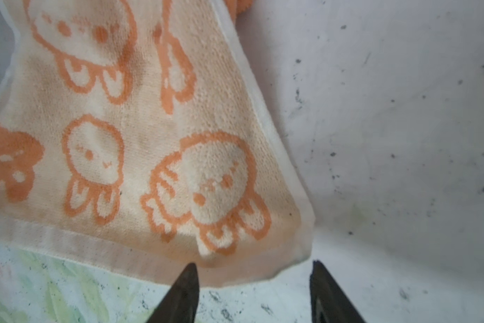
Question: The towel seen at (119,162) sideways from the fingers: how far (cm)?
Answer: left 8.3 cm

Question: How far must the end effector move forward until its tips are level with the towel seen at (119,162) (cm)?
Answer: roughly 6.4 cm

